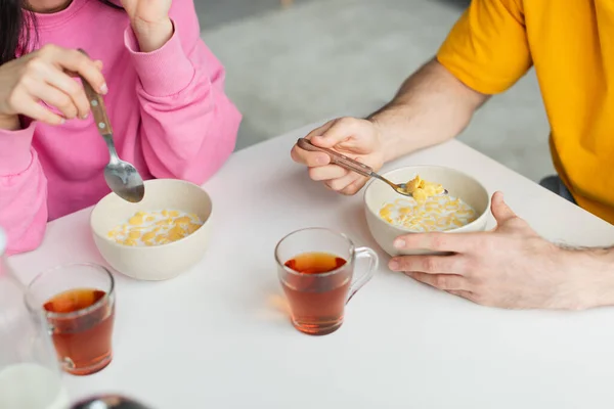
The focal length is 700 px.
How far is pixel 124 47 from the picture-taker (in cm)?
128

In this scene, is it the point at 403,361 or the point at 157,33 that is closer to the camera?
the point at 403,361

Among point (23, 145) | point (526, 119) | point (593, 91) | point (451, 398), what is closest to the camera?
point (451, 398)

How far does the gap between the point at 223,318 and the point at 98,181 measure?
0.57m

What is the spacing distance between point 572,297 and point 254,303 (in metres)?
0.42

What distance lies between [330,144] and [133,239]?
34 centimetres

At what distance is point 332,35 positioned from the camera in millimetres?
3631

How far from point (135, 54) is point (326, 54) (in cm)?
240

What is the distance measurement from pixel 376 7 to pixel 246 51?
854 millimetres

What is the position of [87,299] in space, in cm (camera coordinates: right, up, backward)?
(-27, -12, -87)

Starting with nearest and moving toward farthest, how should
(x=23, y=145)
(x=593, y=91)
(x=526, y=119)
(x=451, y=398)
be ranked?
(x=451, y=398)
(x=23, y=145)
(x=593, y=91)
(x=526, y=119)

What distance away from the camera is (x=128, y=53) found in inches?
50.3

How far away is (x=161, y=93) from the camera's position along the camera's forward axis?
118 cm

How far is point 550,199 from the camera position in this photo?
43.9 inches

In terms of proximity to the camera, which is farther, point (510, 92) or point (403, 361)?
point (510, 92)

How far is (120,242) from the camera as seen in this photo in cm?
100

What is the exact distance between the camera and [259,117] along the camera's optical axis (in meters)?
2.99

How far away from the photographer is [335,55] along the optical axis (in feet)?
11.2

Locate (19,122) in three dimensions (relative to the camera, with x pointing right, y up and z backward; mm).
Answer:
(-444, 127, -1082)

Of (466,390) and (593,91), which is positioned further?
(593,91)

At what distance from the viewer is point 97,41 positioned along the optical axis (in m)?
1.27

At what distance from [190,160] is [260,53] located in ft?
7.82

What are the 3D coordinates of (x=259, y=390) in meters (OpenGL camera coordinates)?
(-0.06, -0.22, -0.82)
